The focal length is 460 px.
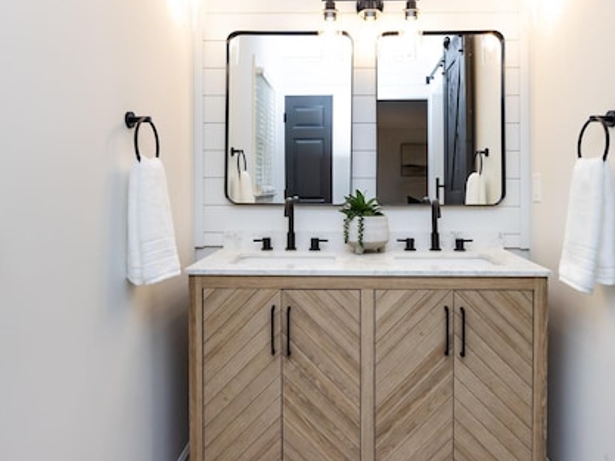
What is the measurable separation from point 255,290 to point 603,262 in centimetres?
120

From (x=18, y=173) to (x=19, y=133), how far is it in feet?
0.29

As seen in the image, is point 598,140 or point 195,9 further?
point 195,9

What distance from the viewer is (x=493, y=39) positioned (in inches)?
85.0

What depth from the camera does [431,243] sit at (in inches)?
88.6

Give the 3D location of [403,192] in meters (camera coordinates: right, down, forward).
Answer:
(0.49, -0.20, 2.27)

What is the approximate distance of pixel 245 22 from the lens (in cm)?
225

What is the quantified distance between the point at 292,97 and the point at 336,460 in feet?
5.29

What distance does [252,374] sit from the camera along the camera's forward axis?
1815 mm

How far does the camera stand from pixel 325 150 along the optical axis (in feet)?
7.47

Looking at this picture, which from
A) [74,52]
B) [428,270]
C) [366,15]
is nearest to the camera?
[74,52]

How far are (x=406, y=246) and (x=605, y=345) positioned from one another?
0.94m

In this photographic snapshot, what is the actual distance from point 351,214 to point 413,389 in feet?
2.66

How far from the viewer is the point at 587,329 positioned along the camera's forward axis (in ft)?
5.48

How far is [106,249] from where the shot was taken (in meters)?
1.45

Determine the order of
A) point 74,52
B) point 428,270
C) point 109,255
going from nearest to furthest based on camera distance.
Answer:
point 74,52 → point 109,255 → point 428,270

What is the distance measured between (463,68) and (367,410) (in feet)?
5.34

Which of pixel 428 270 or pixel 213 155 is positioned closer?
pixel 428 270

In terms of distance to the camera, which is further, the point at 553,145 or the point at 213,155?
the point at 213,155

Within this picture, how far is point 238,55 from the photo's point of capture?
7.43 feet

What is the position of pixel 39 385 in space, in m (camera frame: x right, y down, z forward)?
(-0.62, 0.36, 1.15)

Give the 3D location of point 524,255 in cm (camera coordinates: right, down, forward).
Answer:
(107, 12, 222)

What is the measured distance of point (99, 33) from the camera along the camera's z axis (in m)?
1.36
